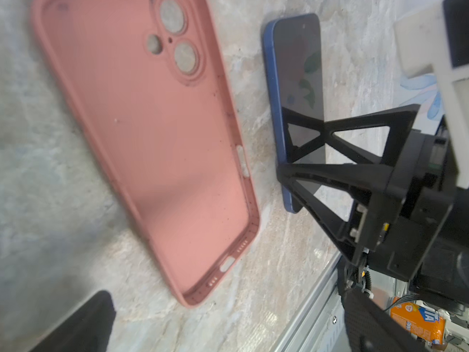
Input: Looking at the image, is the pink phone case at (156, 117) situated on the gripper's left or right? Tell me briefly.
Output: From what I can see, left.
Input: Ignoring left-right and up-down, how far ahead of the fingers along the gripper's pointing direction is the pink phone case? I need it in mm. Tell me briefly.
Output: It's 52 mm.
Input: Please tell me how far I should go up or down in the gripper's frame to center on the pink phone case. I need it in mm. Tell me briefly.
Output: 54 mm up in the tool frame.
